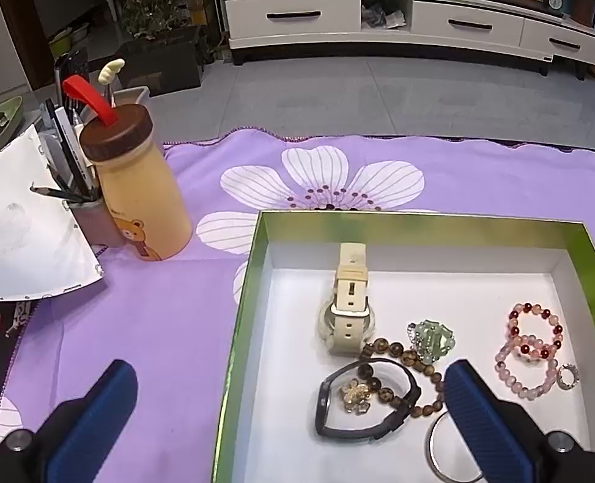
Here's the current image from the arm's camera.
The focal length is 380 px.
Please tell me whether the point at (32, 225) or the point at (397, 461) is farther from the camera.

The point at (32, 225) is further.

Please tell me whether the point at (444, 474) or the point at (493, 13) is farther from the camera.

The point at (493, 13) is further.

Please tell me whether the point at (430, 452) or the point at (37, 338) is farther from the camera.

The point at (37, 338) is further.

Distance, the point at (444, 474) to the point at (493, 13)?

About 74.8 in, straight-line.

Based on this photo, what's the distance between the point at (32, 225) and the point at (37, 338)?

The distance is about 4.3 in.

What is the direct line distance between the point at (430, 452) and the point at (397, 461)?

Around 0.9 in, point to point.

What's the distance to the point at (341, 465) from the camera position?

8.6 in.

